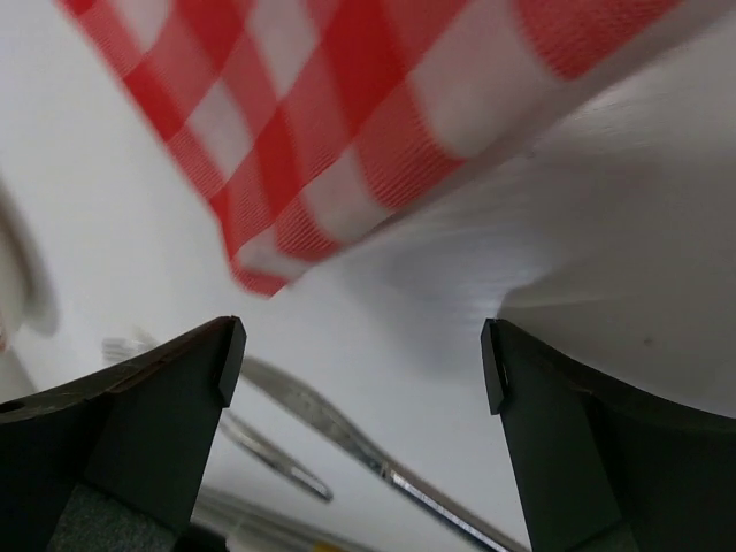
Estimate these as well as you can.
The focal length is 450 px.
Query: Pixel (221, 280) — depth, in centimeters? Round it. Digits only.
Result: 24
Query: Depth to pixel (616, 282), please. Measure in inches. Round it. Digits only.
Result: 5
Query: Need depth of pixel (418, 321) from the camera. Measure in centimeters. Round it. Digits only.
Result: 17
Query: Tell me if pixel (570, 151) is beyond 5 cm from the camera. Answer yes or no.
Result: Yes.
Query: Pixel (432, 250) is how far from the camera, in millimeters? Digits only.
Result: 155
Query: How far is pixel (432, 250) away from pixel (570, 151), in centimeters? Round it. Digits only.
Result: 5
